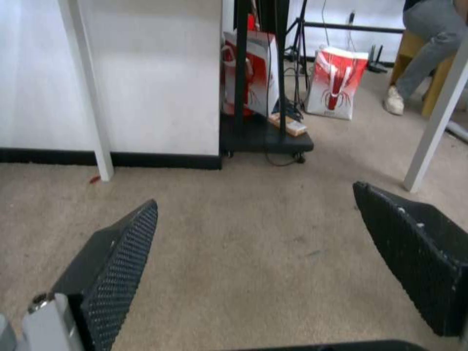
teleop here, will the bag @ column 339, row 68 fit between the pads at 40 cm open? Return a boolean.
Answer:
True
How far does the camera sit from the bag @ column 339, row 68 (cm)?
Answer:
Roughly 137.7 cm.
